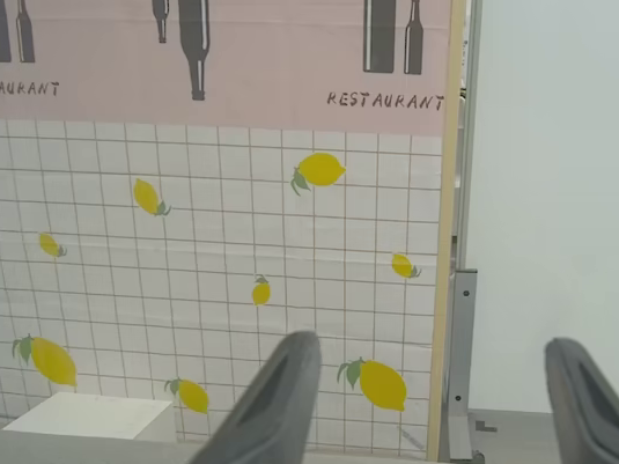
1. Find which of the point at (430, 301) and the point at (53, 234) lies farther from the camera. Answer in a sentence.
Of the point at (430, 301) and the point at (53, 234), the camera is farther from the point at (53, 234).
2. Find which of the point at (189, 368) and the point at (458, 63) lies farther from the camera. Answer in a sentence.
Of the point at (189, 368) and the point at (458, 63), the camera is farther from the point at (189, 368).
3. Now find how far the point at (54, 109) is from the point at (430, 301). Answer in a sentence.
Measured in 3D, the distance from the point at (430, 301) to the point at (54, 109) is 65.9 cm.
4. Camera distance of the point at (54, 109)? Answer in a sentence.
The picture puts the point at (54, 109) at a depth of 99.1 cm.
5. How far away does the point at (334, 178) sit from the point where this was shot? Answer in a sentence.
Relative to the camera, the point at (334, 178) sits at a depth of 90.3 cm.
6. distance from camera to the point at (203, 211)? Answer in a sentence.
Seen from the camera, the point at (203, 211) lies at a depth of 96.4 cm.
